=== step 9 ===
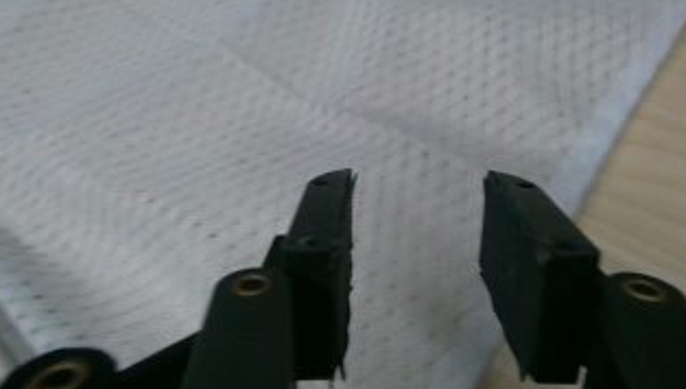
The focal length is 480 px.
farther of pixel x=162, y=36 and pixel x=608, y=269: pixel x=162, y=36
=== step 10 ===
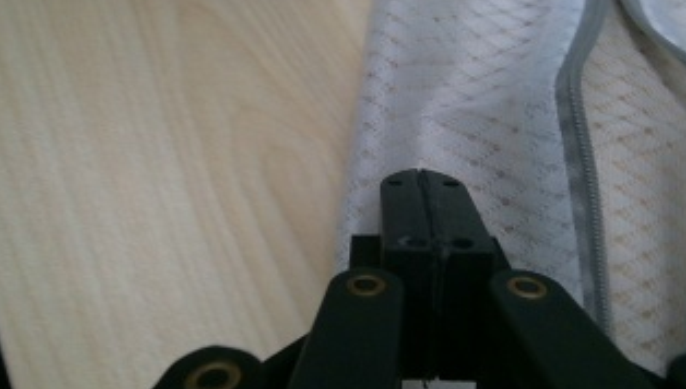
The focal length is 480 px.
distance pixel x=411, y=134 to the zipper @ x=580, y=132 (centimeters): 4.7
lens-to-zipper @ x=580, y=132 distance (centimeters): 11.6
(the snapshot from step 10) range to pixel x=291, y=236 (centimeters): 11.4
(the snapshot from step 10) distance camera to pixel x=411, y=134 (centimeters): 10.2
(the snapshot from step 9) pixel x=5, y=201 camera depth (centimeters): 17.6
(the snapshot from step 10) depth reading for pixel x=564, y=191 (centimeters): 11.4
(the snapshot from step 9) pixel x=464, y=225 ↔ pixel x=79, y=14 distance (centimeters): 20.2
